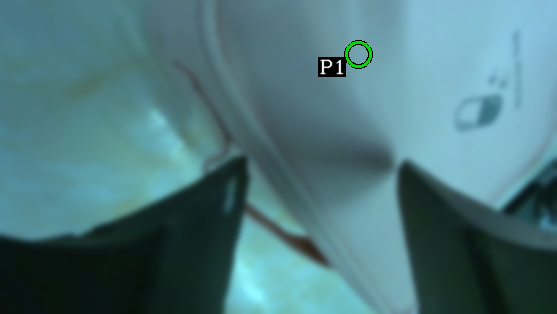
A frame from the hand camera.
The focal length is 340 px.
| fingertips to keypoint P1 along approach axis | 0.022 metres |
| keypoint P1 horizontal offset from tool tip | 0.015 metres to the right |
